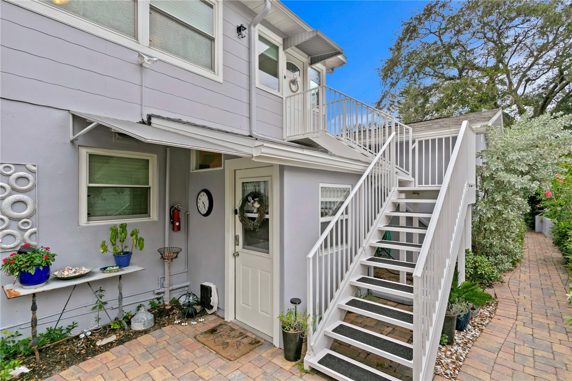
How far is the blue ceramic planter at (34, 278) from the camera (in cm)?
285.5
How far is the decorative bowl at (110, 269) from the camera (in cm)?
356.6
